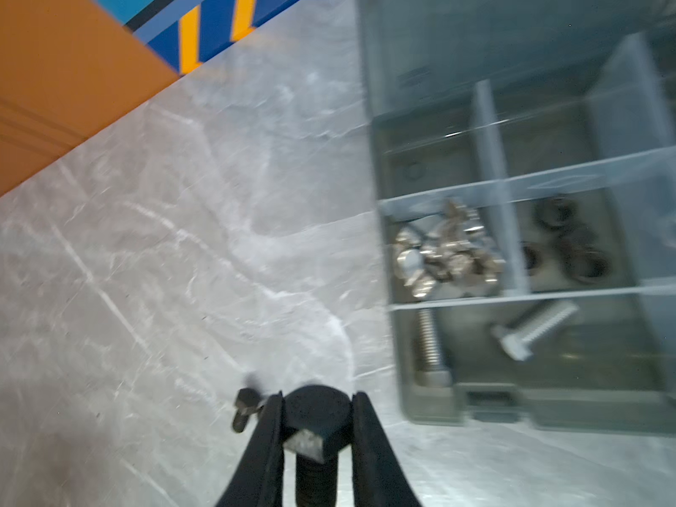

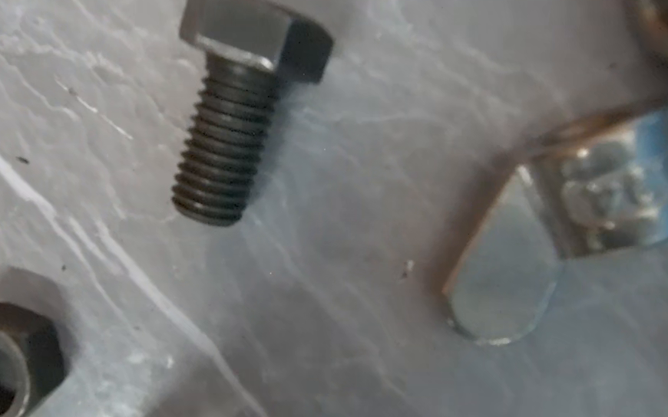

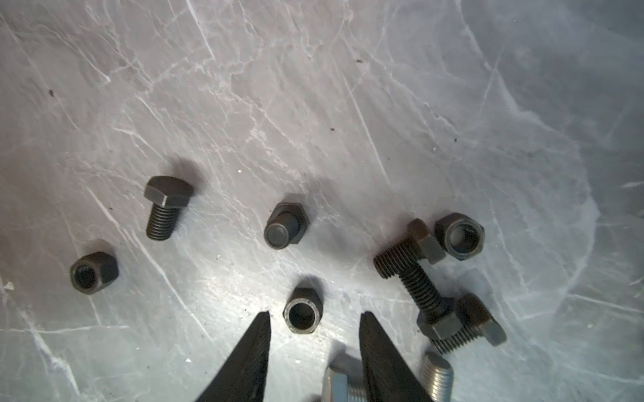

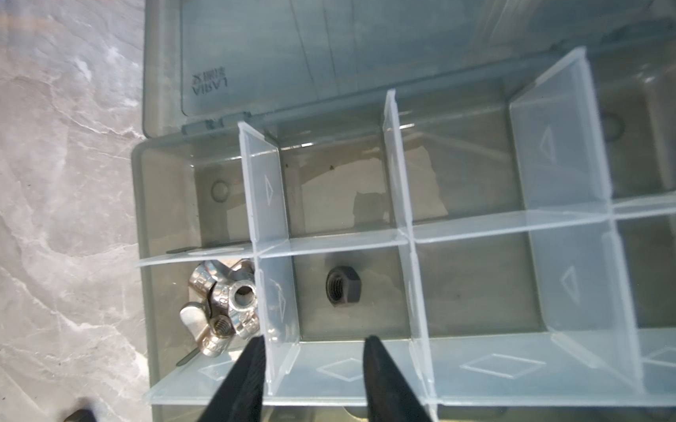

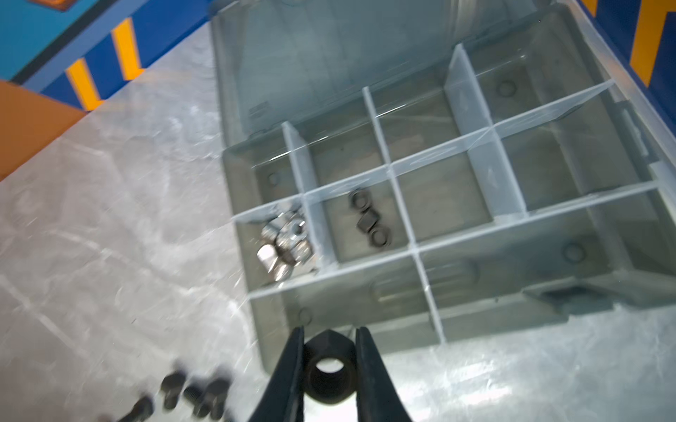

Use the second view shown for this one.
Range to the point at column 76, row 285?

9.5 cm

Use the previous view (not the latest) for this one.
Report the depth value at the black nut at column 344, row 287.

17.1 cm

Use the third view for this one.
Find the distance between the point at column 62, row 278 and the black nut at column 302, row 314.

16.6 cm

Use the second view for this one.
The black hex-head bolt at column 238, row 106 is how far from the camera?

7.9 cm

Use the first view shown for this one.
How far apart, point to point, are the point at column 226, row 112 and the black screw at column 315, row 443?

34.4 cm

